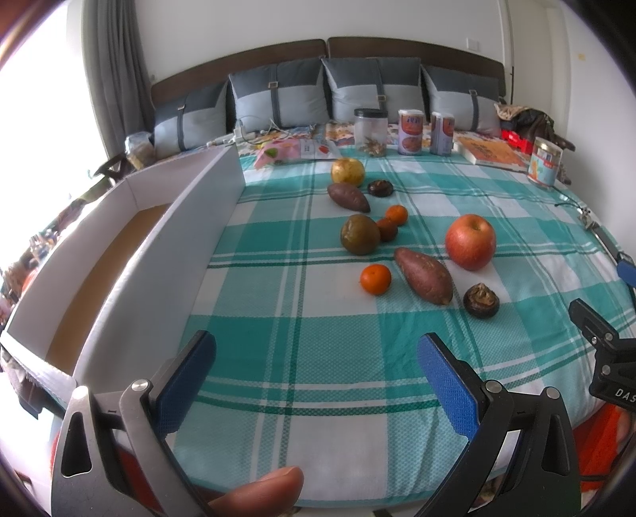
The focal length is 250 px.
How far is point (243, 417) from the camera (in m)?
0.168
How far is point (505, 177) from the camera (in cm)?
45.4
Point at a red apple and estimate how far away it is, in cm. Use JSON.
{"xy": [471, 239], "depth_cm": 23.4}
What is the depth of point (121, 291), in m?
0.145
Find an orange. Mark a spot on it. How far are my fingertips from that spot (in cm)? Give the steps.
Where the fingertips would meet: at (315, 327), depth ≈ 13.1 cm
Orange: at (376, 275), depth ≈ 24.2 cm
Ahead = object depth - fingertip depth = 24.2 - 13.1 = 11.1 cm
Right of the fingertips ≈ 6.2 cm
Down from the fingertips ≈ -2.2 cm
Straight-line distance = √(ahead² + right² + down²) = √(11.1² + 6.2² + (-2.2)²) = 12.9 cm
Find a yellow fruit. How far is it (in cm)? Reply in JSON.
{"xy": [345, 169], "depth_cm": 40.2}
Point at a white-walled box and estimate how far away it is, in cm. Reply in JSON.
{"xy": [177, 212], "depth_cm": 23.8}
